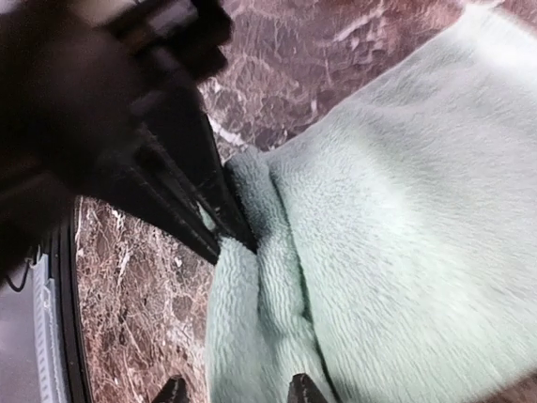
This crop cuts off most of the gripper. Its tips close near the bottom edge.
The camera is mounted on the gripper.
1. how far is the cloth at <392, 284> off the gripper centerline, left or right? Round it. Reply in plain English.
Close to 5cm right.
2. To point directly at the cloth at <392, 284>, which way does the arm need to shift in the wrist camera view, upward or downward? Reply in plain English.
Needs to go up.
